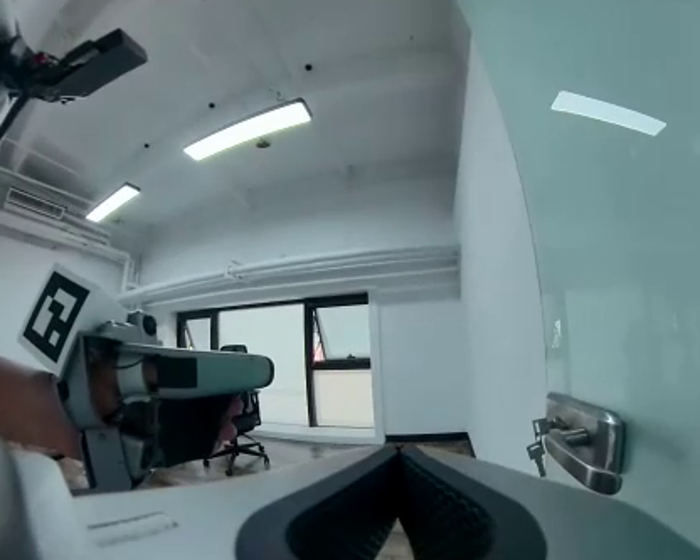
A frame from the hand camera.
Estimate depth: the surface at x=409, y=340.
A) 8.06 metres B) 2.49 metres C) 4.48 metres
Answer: B
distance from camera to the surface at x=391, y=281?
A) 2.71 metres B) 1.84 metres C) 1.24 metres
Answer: A
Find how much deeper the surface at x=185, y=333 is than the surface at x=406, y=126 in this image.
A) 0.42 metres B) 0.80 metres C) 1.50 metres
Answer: C
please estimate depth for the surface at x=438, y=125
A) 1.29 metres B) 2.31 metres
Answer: B
